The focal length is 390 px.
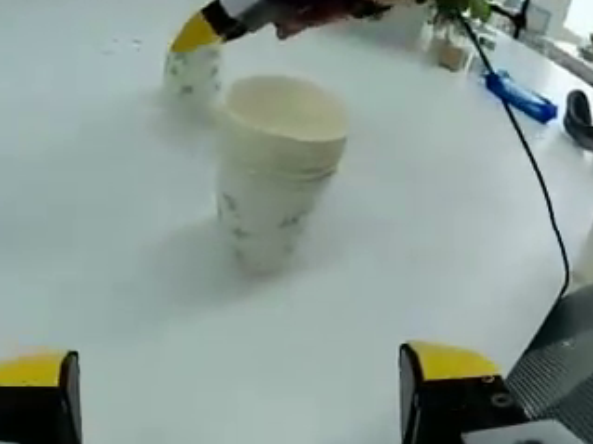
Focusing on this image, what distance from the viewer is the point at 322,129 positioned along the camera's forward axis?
195 millimetres

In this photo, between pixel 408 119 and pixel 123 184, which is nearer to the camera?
pixel 123 184

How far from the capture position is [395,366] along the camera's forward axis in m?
0.24

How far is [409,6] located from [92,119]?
69.9cm

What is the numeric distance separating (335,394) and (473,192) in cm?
29.1

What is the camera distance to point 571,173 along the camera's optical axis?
0.53 m

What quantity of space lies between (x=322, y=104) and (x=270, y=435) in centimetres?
18.5

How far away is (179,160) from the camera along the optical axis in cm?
33.3

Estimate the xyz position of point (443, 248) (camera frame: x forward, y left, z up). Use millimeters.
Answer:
(331, -130, -26)

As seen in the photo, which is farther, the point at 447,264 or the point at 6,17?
the point at 6,17

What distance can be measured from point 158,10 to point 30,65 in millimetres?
344

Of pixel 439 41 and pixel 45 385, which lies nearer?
pixel 45 385

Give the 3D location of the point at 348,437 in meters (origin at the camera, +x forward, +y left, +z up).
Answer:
(0.197, -0.033, -0.122)

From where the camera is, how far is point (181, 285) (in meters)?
0.24

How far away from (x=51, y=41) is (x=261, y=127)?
50.7cm

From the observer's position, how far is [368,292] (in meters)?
0.28

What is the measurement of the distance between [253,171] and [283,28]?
20.1 cm

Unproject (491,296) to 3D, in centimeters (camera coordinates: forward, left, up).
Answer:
(30.0, -16.6, -6.6)

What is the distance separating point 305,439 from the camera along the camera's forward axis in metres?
0.19

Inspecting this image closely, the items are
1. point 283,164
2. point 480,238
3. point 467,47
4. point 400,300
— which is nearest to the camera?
point 283,164

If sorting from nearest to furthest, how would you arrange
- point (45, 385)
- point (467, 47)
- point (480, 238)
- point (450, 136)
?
point (45, 385) → point (480, 238) → point (450, 136) → point (467, 47)

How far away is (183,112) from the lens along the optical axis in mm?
391

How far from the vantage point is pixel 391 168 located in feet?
1.33
